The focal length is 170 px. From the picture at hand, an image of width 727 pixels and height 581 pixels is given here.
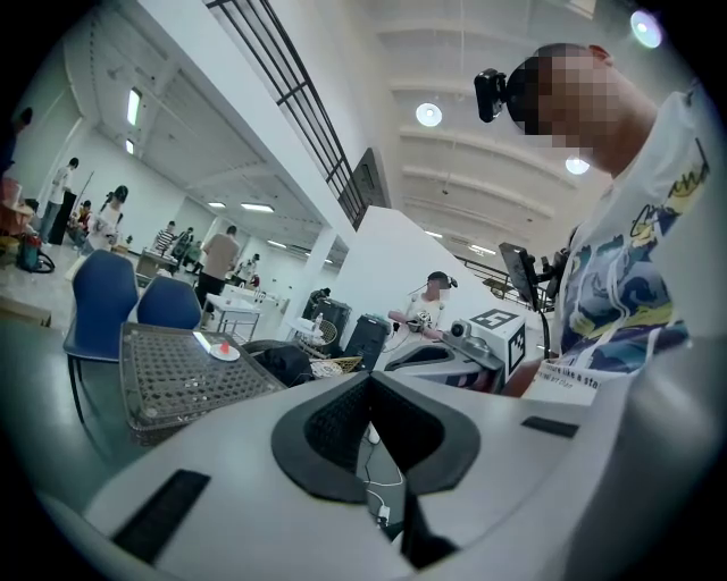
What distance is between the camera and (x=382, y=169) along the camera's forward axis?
13.596ft

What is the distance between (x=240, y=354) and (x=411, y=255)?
3443mm

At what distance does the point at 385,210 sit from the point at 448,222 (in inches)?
155.94

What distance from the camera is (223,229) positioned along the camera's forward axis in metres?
4.976

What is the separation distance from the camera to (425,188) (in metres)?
5.467

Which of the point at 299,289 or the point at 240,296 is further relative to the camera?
the point at 240,296

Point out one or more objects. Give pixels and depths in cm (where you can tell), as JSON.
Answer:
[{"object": "table", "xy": [158, 397]}, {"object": "watermelon", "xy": [223, 346], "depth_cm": 66.5}]

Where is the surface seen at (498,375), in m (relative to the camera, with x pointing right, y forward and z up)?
(0.155, 0.160, -0.104)

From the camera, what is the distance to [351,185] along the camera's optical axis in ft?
11.406

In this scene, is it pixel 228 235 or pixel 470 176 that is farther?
pixel 470 176

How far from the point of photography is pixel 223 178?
255.5 cm

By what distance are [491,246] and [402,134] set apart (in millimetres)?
5500

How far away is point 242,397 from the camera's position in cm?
48.2

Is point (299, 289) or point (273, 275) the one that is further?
point (273, 275)

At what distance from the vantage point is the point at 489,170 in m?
3.759

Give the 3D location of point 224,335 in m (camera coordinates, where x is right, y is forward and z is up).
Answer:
(-0.861, 0.840, -0.293)

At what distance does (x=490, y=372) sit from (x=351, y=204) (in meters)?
4.048

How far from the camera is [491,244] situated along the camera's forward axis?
20.470ft
